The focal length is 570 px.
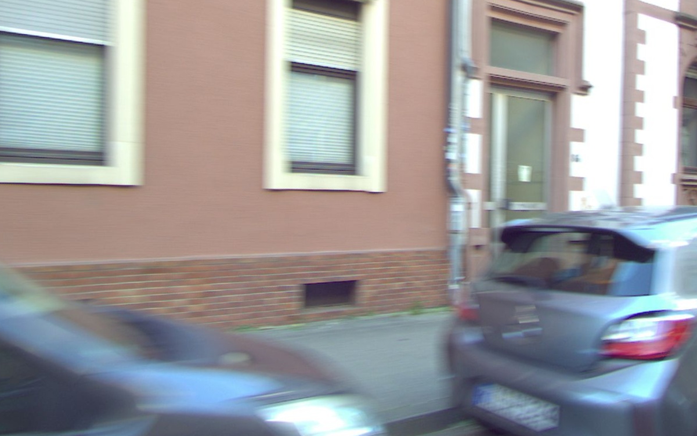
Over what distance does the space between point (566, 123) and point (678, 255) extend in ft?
19.1

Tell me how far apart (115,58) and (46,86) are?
2.25 feet

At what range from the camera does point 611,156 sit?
8666 millimetres

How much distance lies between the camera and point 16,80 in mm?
5061

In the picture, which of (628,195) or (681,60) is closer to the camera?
(628,195)

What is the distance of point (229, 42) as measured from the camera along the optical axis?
18.7ft

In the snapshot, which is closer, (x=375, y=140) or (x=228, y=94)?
(x=228, y=94)

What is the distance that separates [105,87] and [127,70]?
0.82 feet

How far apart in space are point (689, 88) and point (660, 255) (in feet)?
29.7

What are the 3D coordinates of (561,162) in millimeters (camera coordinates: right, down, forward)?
(3085, -777, 8139)

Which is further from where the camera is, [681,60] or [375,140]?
[681,60]

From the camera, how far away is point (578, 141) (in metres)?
8.31

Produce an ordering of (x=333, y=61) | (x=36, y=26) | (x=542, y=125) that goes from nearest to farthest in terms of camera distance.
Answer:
(x=36, y=26) < (x=333, y=61) < (x=542, y=125)

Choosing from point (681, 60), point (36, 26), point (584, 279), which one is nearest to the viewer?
point (584, 279)

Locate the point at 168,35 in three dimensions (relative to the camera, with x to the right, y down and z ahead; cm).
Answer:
(-170, -166, 539)

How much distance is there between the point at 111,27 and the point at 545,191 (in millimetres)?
6024

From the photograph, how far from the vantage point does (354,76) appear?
6.53 meters

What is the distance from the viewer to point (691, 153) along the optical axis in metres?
10.2

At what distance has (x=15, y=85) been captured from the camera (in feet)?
16.6

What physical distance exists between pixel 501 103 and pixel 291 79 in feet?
13.2

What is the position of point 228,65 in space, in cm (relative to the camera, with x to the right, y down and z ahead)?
(-118, -146, 565)

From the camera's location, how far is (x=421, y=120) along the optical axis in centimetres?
683

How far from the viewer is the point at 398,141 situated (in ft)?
21.9
